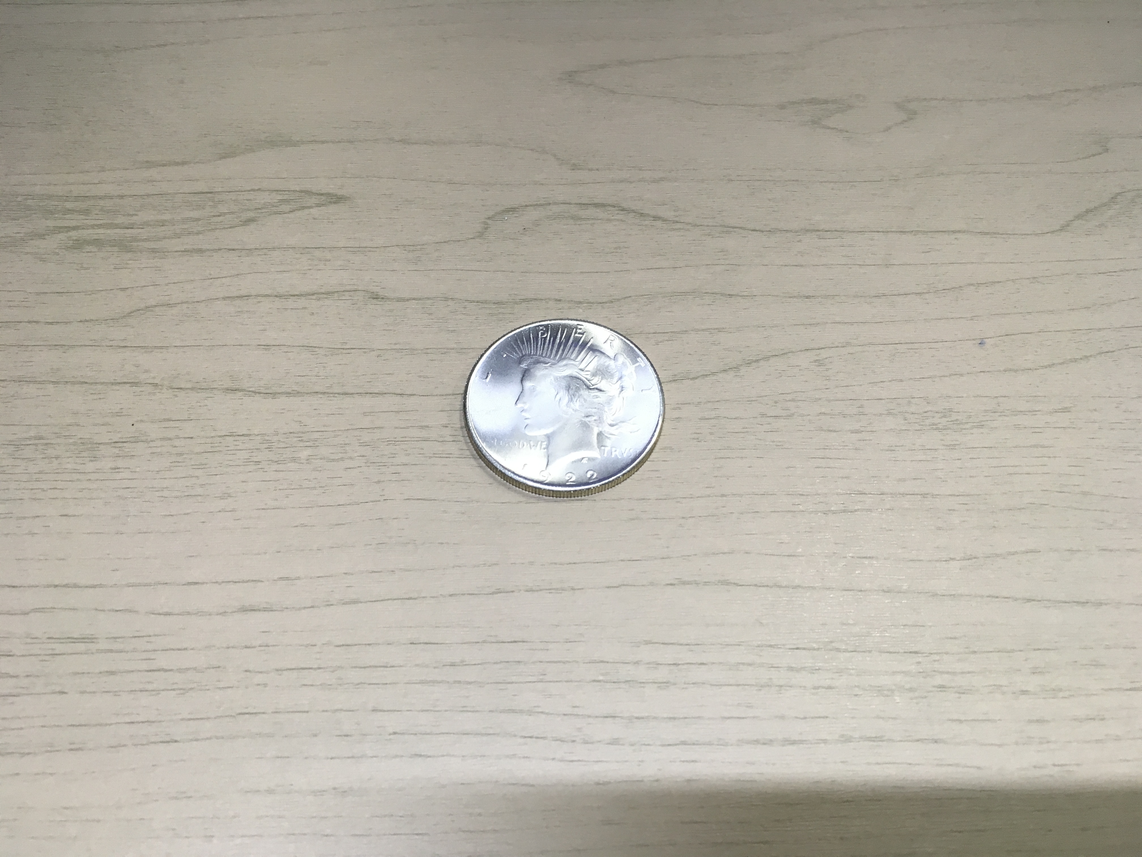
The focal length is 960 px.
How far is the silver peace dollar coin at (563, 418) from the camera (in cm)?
18.2
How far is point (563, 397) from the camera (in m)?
0.180
